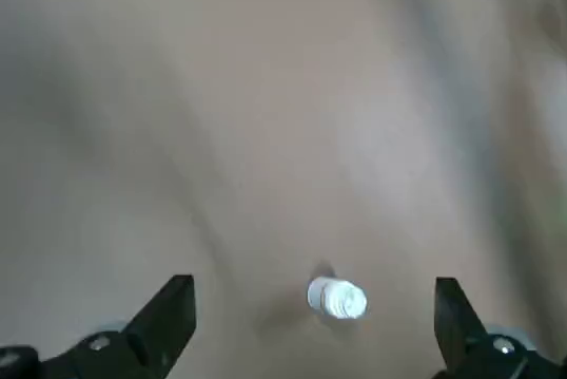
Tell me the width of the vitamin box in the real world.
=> 0.034m
